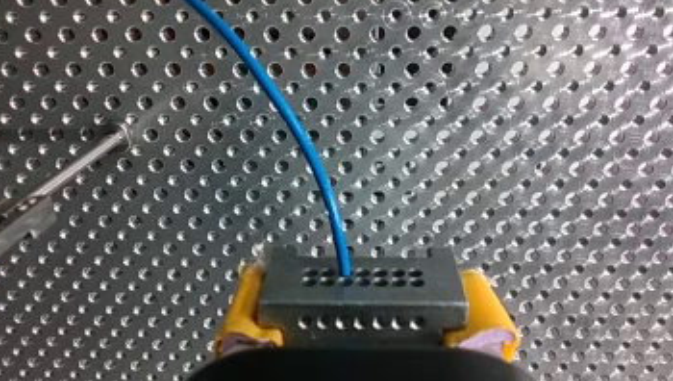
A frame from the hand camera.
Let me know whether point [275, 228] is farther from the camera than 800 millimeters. No
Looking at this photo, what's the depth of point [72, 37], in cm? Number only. 34.9
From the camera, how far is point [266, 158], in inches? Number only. 14.3
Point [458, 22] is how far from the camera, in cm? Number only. 32.0
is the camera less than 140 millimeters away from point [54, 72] No
